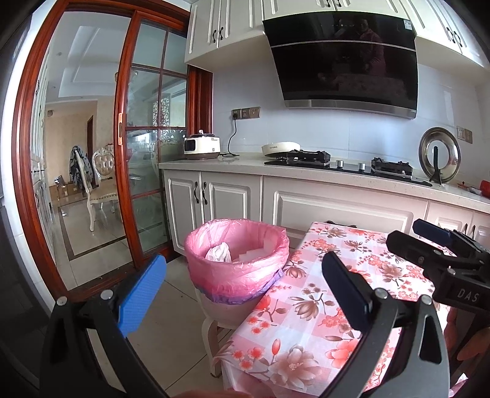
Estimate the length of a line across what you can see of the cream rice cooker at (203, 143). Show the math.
True span: about 27.3 cm
Endpoints: (183, 145), (220, 143)
Span in pixels = sqrt((220 - 183)^2 + (145 - 143)^2) = 37 px
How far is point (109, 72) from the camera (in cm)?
267.7
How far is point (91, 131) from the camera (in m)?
3.492
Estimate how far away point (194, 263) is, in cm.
36.7
